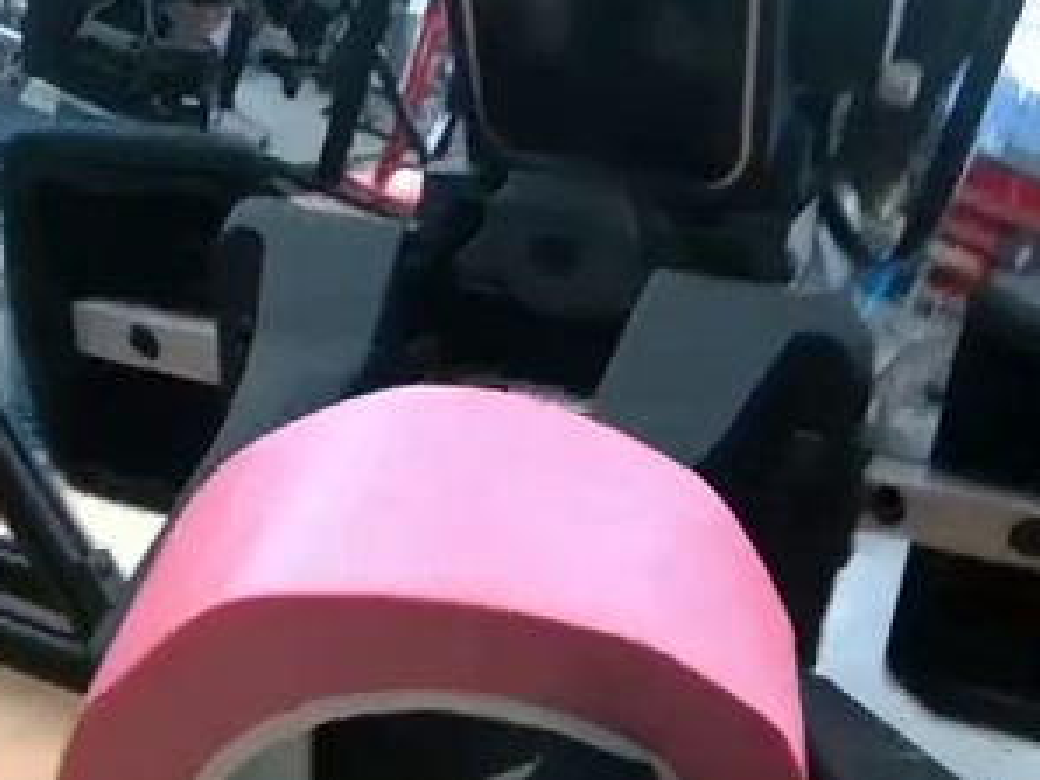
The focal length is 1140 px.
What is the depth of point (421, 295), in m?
0.17
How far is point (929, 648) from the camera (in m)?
0.17
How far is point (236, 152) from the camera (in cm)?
18.4
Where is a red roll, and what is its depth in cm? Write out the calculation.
Position in the image: (446, 554)
Edges: (114, 645), (800, 743)
Apparent size = sqrt((800 - 114)^2 + (743 - 645)^2) = 693 px
True size: about 5.2 cm
Distance = focal length * true size / apparent size = 1140 * 5.2 / 693 = 8.6 cm
